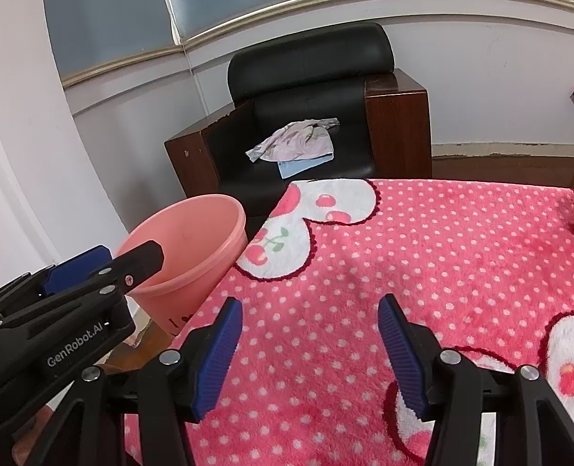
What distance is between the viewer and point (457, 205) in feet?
1.061

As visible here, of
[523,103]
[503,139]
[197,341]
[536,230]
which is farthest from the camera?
[503,139]

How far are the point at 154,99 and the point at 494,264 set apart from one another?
5.205 feet

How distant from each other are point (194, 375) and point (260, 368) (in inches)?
6.96

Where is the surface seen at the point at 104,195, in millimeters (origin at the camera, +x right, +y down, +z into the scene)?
(-645, -127, 860)

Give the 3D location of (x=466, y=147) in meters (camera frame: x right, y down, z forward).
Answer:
(1.021, -0.489, 1.362)

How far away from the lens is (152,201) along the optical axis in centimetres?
135.7

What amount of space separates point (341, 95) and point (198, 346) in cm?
127.3

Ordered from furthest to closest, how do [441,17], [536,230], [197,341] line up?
1. [441,17]
2. [536,230]
3. [197,341]

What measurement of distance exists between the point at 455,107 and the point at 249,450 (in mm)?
1660

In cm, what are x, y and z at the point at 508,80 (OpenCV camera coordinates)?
(116.7, -82.1, 103.3)

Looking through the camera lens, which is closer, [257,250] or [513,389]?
[513,389]

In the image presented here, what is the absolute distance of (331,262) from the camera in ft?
1.048

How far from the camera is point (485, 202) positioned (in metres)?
0.308

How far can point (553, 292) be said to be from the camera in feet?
0.601

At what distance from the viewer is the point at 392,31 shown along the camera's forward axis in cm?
111.2

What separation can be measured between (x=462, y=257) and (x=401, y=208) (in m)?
0.116

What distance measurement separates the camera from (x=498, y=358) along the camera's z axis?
0.167 meters

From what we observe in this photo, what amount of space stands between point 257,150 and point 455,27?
118.6 centimetres

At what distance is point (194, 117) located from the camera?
5.250 feet

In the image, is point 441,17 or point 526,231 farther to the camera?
point 441,17

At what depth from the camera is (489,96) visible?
113.6cm

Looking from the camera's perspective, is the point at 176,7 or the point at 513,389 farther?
the point at 176,7
